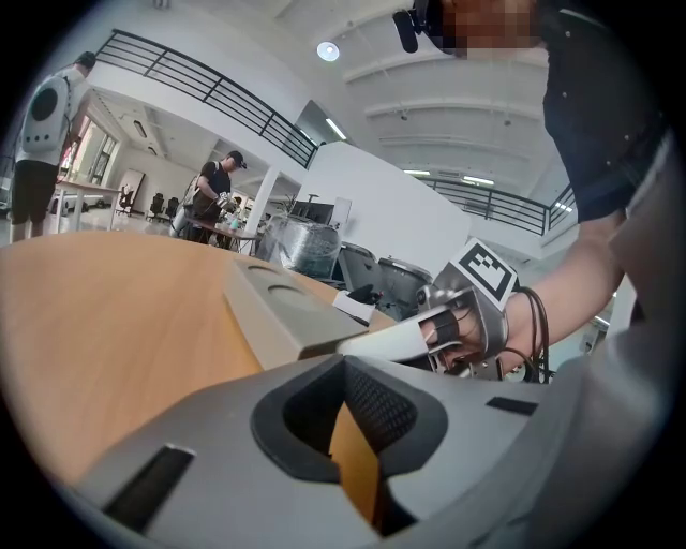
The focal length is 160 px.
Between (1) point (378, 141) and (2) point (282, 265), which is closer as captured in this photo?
(2) point (282, 265)

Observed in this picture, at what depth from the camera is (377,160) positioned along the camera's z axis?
3.053 m

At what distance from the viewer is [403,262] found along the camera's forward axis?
5.548 feet

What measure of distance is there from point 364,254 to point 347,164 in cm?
277.4

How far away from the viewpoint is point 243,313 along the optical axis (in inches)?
8.52

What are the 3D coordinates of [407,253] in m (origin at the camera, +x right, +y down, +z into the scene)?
(1.063, -0.291, 2.550)

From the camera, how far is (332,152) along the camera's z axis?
3.845 meters

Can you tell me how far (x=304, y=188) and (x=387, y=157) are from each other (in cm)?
486.6

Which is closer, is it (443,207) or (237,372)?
(237,372)

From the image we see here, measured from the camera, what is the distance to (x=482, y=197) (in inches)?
126.39

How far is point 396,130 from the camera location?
4.900m

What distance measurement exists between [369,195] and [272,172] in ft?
8.944

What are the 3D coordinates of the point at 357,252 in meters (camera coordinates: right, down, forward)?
(0.177, -0.235, 2.012)

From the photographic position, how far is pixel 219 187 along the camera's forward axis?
151.5 centimetres

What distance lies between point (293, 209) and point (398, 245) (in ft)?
8.209

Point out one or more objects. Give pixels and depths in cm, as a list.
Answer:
- box (282, 308): 19.1 cm

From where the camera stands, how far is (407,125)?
4.485 m

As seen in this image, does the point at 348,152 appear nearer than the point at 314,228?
No
